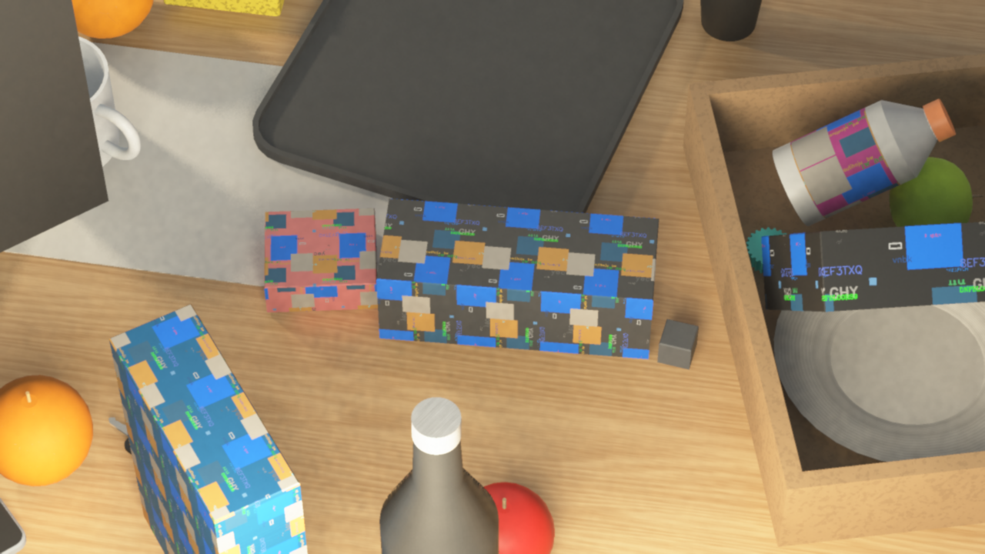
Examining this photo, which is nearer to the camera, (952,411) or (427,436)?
(427,436)

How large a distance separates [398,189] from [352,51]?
15.9 cm

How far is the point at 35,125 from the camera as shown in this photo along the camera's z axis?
6.040 feet

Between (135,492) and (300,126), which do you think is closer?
(135,492)

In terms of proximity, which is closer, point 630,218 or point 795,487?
point 795,487

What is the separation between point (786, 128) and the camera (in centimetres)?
205.9

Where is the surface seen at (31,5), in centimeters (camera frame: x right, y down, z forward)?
(-31.3, -18.4, 175.6)

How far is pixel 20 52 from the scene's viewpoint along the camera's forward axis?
1781 millimetres

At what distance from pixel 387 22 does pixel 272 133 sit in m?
0.151

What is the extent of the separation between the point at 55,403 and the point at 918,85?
71.8cm

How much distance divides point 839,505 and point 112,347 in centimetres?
52.0

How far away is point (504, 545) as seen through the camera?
1783 millimetres

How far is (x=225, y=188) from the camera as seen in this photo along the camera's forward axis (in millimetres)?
2050

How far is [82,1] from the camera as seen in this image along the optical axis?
82.42 inches

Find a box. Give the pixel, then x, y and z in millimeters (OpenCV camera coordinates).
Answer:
(320, 260), at (-131, -13, 1965)

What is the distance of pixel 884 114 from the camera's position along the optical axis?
1.939 meters

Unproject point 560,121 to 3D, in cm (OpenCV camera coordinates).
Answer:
(5.5, -12.5, 208.9)

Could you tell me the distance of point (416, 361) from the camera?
6.393 ft

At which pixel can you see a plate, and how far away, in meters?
[889,377], 1.931 meters
